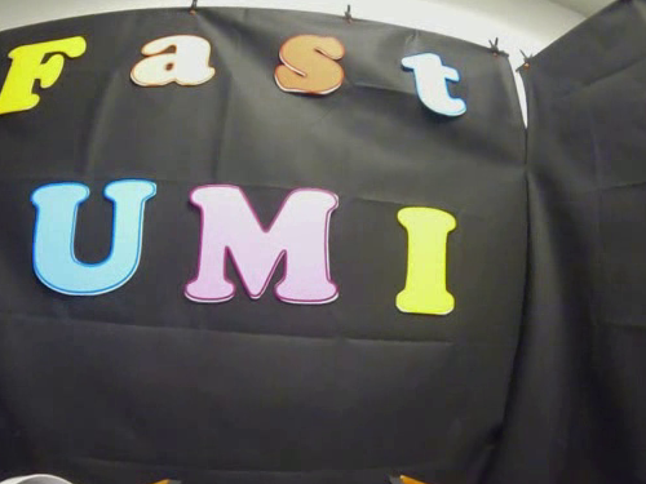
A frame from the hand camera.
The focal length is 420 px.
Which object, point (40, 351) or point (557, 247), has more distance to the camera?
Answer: point (557, 247)
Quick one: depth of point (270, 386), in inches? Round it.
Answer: 35
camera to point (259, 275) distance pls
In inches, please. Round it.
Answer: 37
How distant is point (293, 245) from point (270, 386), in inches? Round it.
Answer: 15
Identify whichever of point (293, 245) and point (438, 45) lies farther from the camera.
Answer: point (438, 45)
